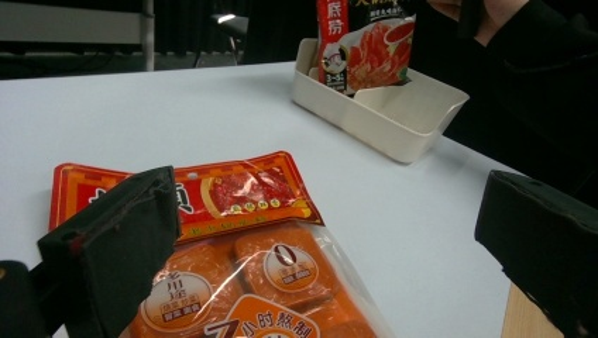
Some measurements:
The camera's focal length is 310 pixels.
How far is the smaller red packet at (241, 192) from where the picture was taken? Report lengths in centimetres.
25.9 centimetres
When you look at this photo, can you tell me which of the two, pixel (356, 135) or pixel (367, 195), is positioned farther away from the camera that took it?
pixel (356, 135)
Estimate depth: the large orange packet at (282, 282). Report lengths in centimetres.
18.4 centimetres
